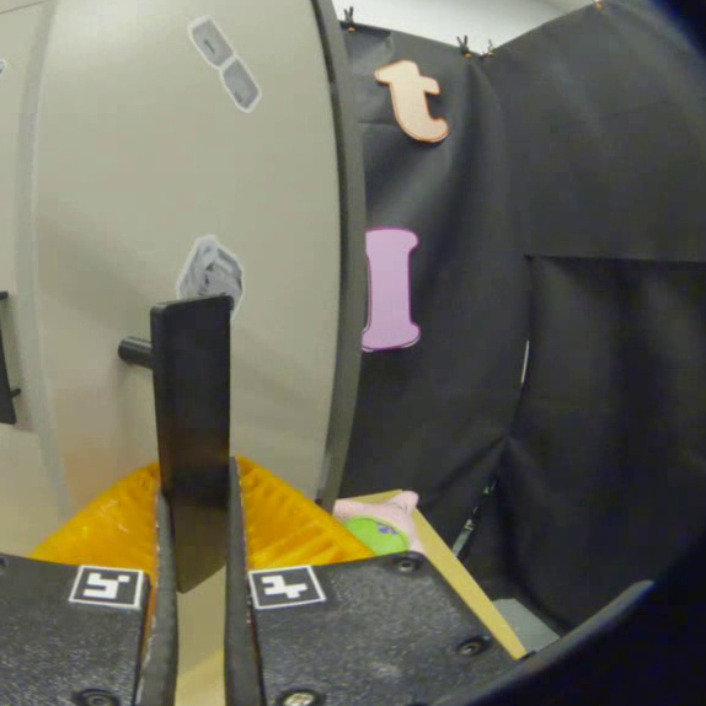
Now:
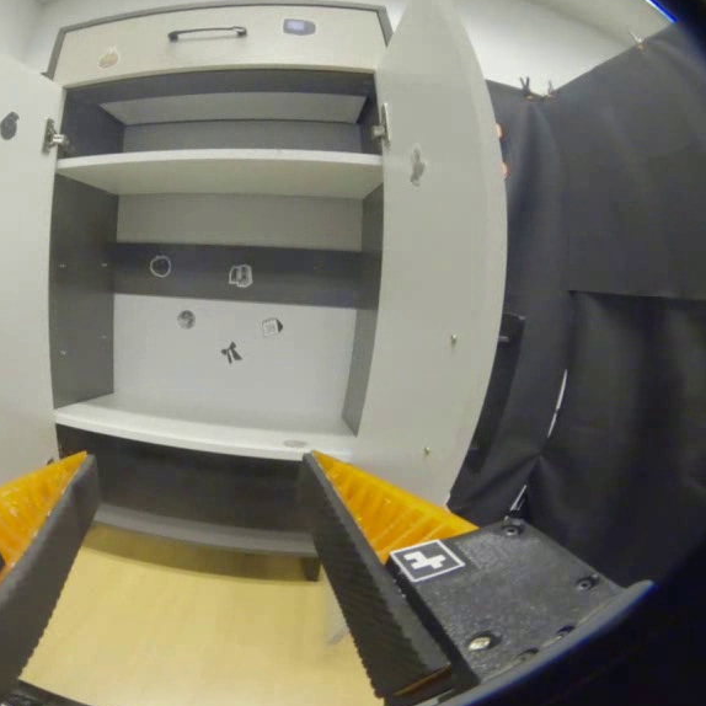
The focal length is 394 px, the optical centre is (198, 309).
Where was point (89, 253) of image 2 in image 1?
out of view
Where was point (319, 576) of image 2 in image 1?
hidden
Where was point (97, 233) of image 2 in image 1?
out of view
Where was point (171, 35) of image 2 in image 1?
out of view
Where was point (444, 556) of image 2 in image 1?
on the gripper
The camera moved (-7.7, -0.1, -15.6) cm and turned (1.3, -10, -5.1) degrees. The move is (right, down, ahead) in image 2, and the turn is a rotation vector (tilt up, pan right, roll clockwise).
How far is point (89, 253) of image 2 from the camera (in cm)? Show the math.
Match in image 1: out of view, so can't triangulate
Depth by eye ~ 73.5 cm
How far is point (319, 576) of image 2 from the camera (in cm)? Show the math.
Match in image 1: hidden, so can't triangulate
Depth by eye ~ 60.4 cm
